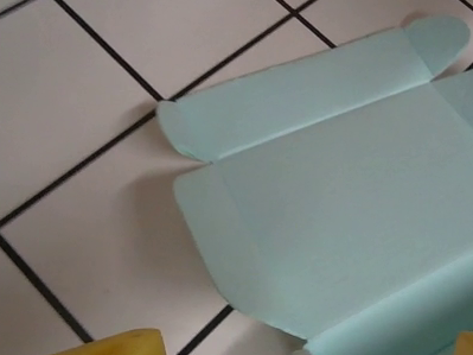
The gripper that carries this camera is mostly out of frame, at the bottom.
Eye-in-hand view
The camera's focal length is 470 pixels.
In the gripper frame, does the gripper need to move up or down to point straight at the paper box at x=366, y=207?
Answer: Down
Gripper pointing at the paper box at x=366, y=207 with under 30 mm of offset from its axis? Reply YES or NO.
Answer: NO
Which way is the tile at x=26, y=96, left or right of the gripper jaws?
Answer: Left
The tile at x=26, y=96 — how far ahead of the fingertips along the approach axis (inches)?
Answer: 6.4 in
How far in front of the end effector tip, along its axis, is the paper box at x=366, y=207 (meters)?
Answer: 0.145 m
